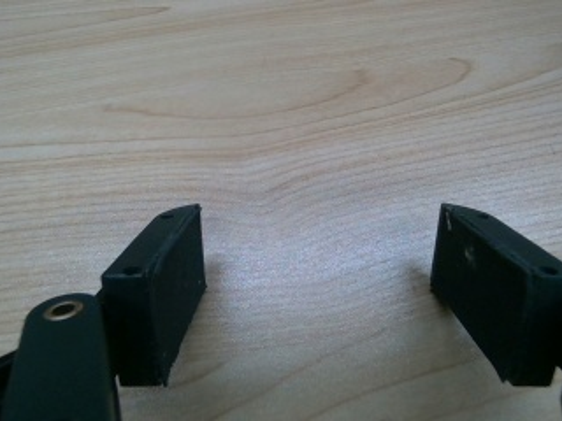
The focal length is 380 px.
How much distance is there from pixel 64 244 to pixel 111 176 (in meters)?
0.026

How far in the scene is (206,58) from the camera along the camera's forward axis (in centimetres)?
15.0

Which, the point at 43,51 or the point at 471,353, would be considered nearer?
the point at 471,353

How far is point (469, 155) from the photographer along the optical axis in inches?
5.01

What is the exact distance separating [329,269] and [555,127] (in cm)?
9.9

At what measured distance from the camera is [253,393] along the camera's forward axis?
0.301 ft

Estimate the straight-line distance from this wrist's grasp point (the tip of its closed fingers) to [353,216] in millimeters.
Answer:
13

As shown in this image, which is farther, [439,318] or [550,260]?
[439,318]

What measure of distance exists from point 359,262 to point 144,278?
64 mm

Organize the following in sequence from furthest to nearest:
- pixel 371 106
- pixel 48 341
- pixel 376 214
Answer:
pixel 371 106 → pixel 376 214 → pixel 48 341

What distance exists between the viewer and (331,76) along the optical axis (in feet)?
0.477

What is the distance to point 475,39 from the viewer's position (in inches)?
6.17

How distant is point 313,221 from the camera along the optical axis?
115 mm

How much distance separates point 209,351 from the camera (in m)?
0.096

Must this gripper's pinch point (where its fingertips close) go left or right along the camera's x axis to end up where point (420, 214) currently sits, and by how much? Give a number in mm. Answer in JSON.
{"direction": "right", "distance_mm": 32}

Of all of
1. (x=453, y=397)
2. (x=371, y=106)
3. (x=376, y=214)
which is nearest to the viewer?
(x=453, y=397)

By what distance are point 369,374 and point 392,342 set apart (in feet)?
0.033

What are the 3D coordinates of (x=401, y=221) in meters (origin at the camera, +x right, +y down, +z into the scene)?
(0.036, 0.003, 0.115)

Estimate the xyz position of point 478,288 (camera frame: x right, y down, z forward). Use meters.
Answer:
(0.039, 0.015, 0.074)

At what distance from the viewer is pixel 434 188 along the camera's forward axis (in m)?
0.121

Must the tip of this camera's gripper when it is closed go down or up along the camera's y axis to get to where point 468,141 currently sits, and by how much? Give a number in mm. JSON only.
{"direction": "up", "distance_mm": 30}

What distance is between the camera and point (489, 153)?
0.419 ft

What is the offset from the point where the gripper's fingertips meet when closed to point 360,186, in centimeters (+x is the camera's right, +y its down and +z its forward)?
(1.5, -1.4, 0.9)

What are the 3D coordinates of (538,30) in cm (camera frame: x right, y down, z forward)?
(10.9, -7.6, 16.0)

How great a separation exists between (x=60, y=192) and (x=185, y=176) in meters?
0.039

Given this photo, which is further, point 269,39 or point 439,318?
point 269,39

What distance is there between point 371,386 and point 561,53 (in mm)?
153
